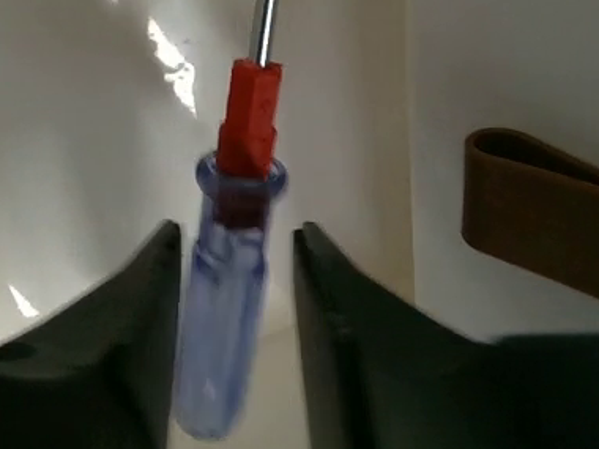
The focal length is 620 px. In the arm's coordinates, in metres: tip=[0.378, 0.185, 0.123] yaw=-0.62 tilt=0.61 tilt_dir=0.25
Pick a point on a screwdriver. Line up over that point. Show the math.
Screwdriver: at (235, 276)
Going straight down, the gripper lands at: (161, 146)
Error right in the image: about -0.010 m, ignoring height (the point only appears right of the landing spot because of the viewpoint)
Error up in the image: about 0.006 m, ignoring height (the point only appears below the landing spot because of the viewpoint)
Image right, in the arm's axes = (cos(yaw), sin(yaw)) = (cos(-0.62), sin(-0.62)) = (0.814, -0.581)
Image up, in the arm's axes = (-sin(yaw), cos(yaw)) = (0.581, 0.814)
Move = error right * image right + error up * image up = -0.010 * (0.814, -0.581) + 0.006 * (0.581, 0.814) = (-0.005, 0.011) m
Goal = tip + move = (0.378, 0.185) + (-0.005, 0.011) = (0.373, 0.196) m
Distance to move = sqrt((-0.005)^2 + 0.011^2) = 0.012 m
Lined up before the move (within 0.02 m)? 0.012 < 0.02, so yes
